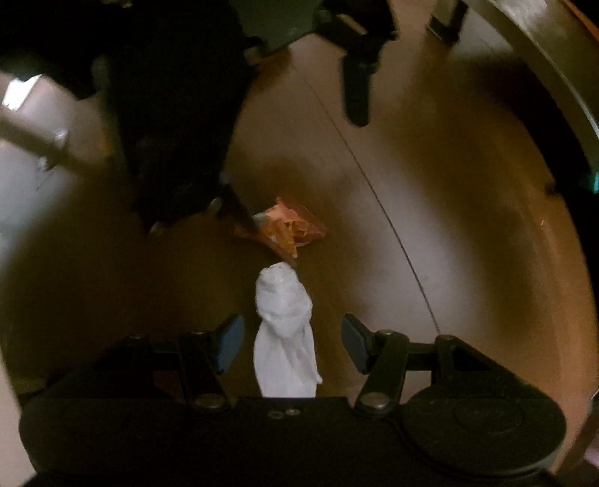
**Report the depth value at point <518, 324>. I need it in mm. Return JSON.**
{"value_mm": 209}

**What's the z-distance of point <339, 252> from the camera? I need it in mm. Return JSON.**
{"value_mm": 238}

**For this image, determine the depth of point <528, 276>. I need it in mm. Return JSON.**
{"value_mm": 211}

